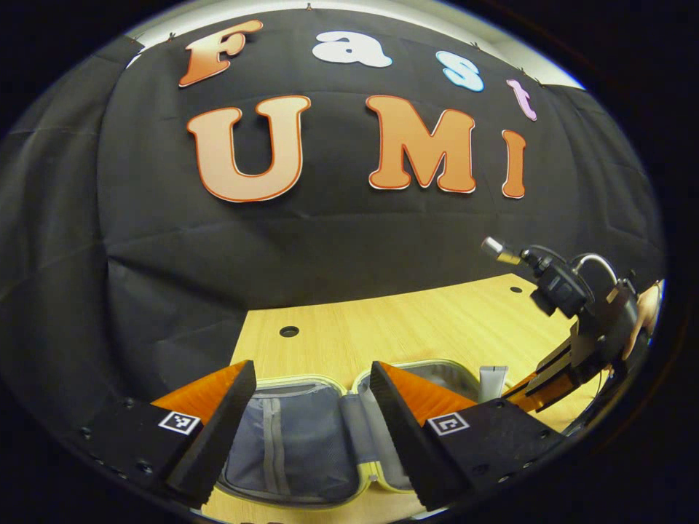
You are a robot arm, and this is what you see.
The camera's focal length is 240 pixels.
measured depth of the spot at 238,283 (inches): 26.2
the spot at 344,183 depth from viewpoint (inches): 22.6
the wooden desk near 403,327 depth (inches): 25.2
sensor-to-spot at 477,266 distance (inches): 32.3
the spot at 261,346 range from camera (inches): 22.6
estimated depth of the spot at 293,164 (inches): 21.0
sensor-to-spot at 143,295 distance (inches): 21.6
